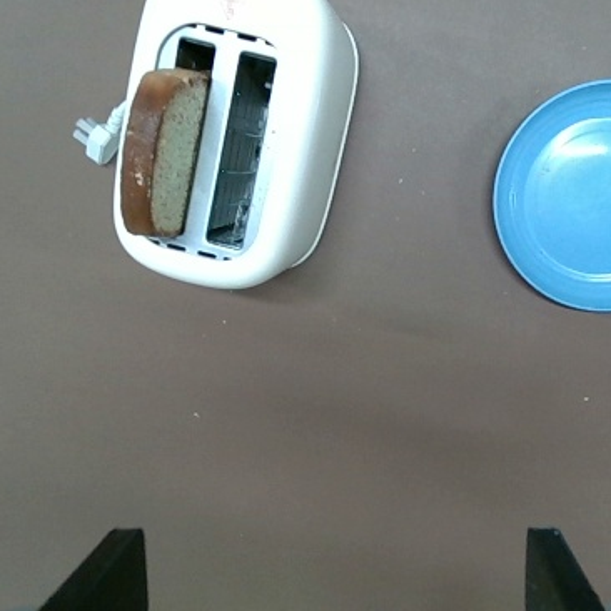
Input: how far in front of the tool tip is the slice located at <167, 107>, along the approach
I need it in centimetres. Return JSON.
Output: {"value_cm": 21.8}
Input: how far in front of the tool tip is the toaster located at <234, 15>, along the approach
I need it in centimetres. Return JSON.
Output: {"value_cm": 26.7}
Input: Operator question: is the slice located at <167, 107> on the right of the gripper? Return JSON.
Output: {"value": false}
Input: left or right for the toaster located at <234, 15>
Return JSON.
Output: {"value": "left"}
